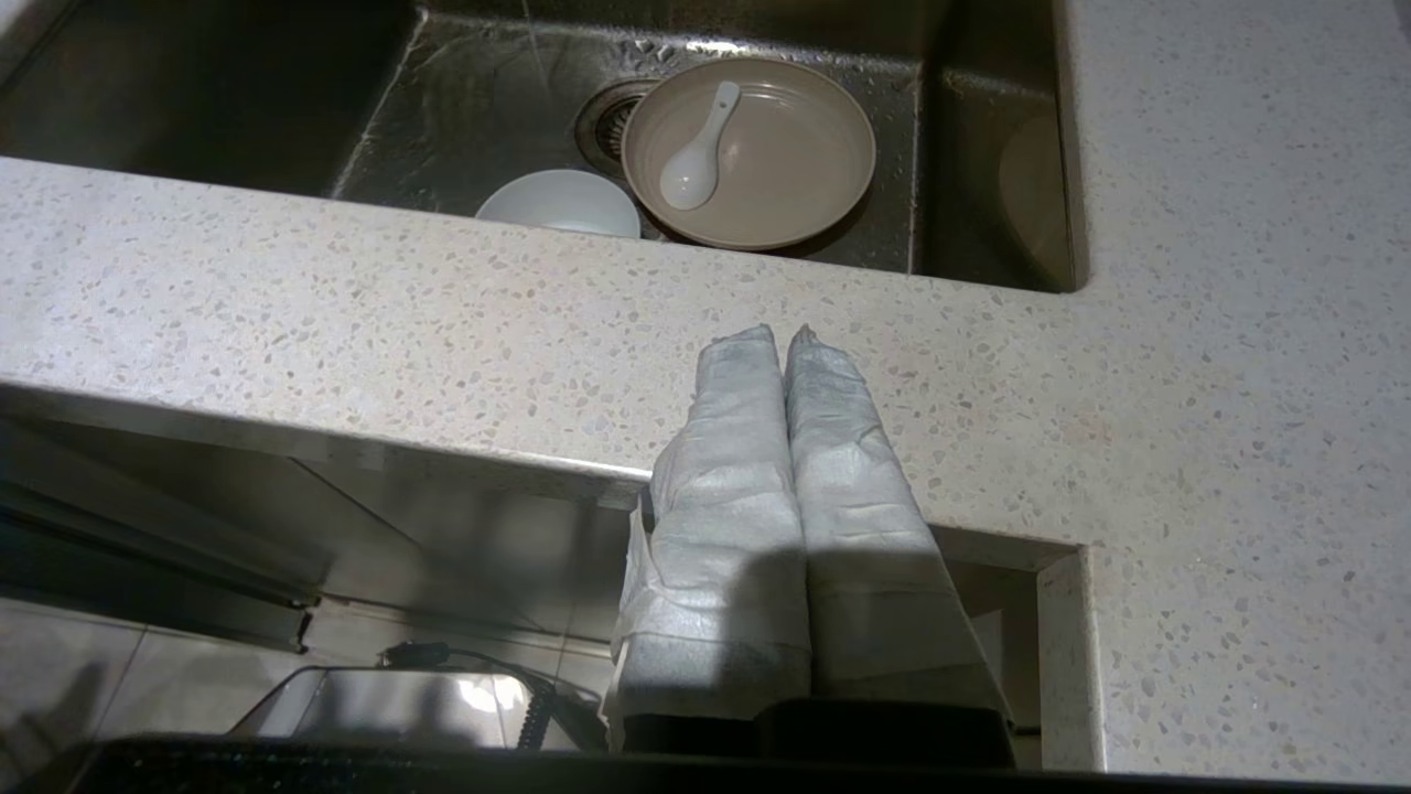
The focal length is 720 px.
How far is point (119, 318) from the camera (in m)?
0.28
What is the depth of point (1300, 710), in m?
0.22
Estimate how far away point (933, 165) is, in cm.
60.0
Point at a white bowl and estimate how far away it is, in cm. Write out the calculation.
Position in the image: (560, 200)
Edge pixels: (496, 190), (635, 208)
Apparent size = sqrt((635 - 496)^2 + (208 - 190)^2) = 140 px
Real size ≈ 10.8 cm
Distance from the camera = focal length * real size / apparent size = 720 * 10.8 / 140 = 55.5 cm
